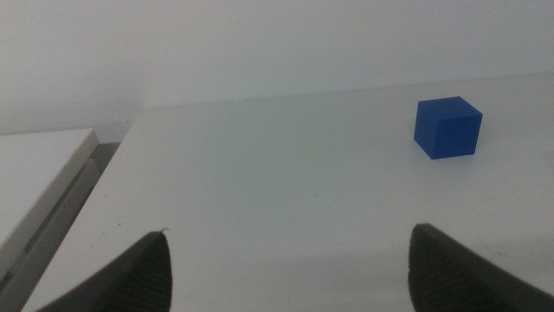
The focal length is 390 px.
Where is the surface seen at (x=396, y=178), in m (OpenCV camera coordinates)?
(0.126, 0.023, 0.413)

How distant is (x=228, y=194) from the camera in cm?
41.2

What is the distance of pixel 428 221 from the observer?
0.35 m

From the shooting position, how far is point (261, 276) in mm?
316

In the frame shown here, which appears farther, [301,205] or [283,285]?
[301,205]

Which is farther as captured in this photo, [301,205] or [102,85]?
[102,85]

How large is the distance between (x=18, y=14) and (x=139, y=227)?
375mm

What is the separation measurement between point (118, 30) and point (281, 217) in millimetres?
369

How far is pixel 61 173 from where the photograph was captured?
471mm

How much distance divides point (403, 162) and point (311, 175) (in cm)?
10.5

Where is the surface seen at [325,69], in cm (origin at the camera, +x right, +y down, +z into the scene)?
(7.3, -13.0, 59.2)

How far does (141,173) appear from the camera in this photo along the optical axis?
1.503ft

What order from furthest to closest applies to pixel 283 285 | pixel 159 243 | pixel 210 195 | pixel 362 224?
pixel 210 195 → pixel 362 224 → pixel 283 285 → pixel 159 243

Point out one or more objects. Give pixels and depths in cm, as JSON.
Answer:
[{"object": "white ledge", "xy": [35, 174], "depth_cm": 46.9}]

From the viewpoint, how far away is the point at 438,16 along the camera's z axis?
1.841 feet

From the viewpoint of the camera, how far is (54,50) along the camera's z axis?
0.56 metres

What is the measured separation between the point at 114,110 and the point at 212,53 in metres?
0.18

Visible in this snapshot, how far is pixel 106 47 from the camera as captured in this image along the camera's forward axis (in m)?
0.56
